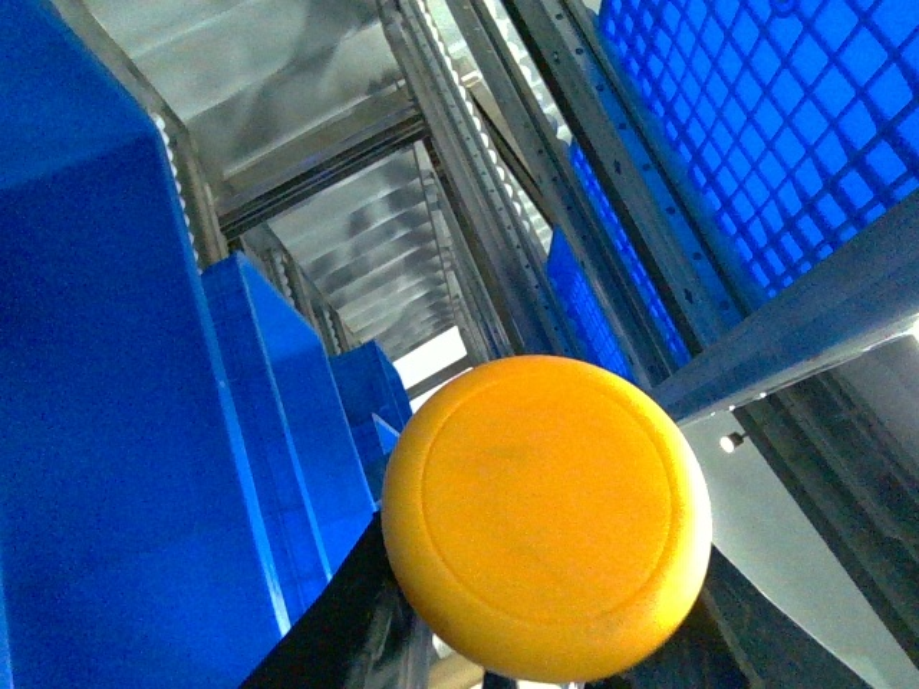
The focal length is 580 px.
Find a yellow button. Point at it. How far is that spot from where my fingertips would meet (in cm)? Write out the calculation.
Where the fingertips would meet: pixel (510, 471), depth: about 10.2 cm
Yellow button: pixel (547, 513), depth: about 6.5 cm
Ahead = object depth - fingertip depth = 6.5 - 10.2 = -3.7 cm
Right of the fingertips: about 0.1 cm
Down from the fingertips: about -0.3 cm
Distance = sqrt(ahead^2 + right^2 + down^2) = sqrt((-3.7)^2 + 0.1^2 + (-0.3)^2) = 3.7 cm
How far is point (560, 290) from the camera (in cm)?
82.1
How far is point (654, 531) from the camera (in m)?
0.064
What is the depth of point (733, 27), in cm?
29.9
